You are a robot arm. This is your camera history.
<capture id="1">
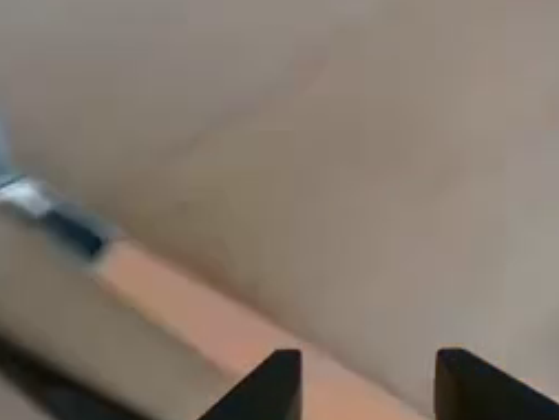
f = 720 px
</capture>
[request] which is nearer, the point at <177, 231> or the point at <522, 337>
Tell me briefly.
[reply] The point at <177, 231>, I think.
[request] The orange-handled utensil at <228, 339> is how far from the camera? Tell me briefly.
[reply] Close to 16.7 centimeters.
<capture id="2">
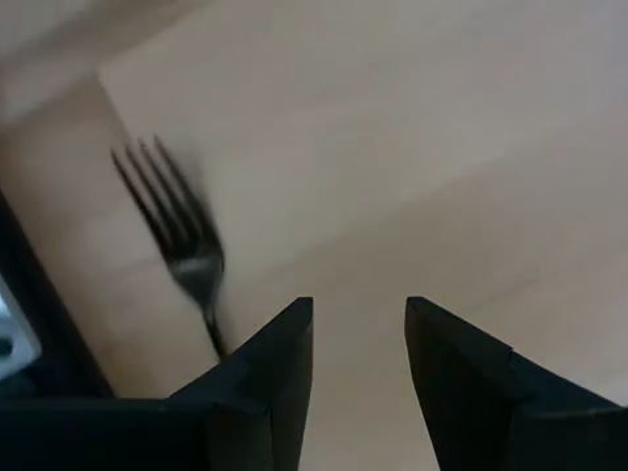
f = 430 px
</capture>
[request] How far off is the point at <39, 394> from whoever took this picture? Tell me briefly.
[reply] I'd estimate 15.4 centimeters.
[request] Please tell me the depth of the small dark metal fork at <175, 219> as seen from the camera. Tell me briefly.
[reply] 15.9 centimeters.
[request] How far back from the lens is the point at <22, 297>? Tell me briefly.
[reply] Maybe 15.4 centimeters.
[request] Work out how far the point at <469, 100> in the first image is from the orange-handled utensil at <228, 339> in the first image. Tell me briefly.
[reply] roughly 8.1 centimeters
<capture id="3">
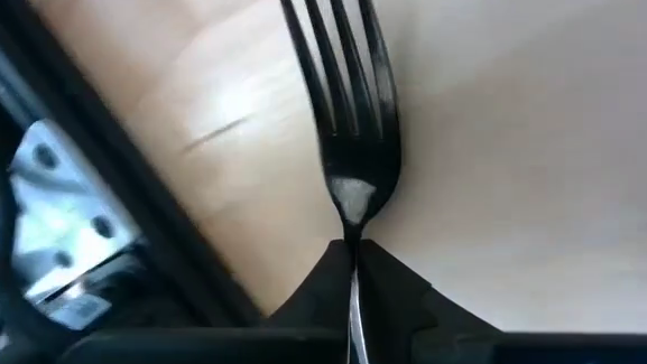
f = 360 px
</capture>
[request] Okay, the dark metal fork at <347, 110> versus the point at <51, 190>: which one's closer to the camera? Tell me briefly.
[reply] That would be the dark metal fork at <347, 110>.
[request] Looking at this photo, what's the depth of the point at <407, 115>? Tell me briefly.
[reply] It's about 8.3 centimeters away.
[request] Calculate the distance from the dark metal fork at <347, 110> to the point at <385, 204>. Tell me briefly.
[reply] Around 2.7 centimeters, point to point.
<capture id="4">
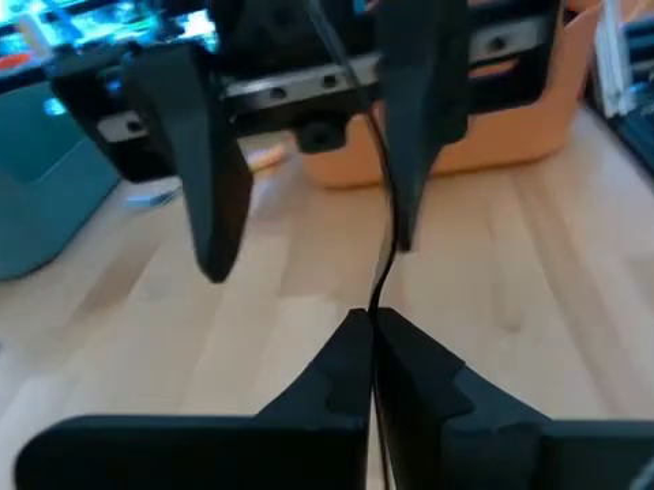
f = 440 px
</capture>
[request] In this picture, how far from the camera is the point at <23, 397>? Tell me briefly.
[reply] It's about 31.3 centimeters away.
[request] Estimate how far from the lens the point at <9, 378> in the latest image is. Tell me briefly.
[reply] It's 33.2 centimeters away.
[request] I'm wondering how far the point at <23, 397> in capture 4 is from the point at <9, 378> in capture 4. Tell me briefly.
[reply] I get 3.2 centimeters.
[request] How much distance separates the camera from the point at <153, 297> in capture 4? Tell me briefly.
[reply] Estimated at 36.7 centimeters.
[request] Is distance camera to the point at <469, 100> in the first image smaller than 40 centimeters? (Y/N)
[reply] Y
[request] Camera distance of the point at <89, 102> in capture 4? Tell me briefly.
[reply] Close to 16.5 centimeters.
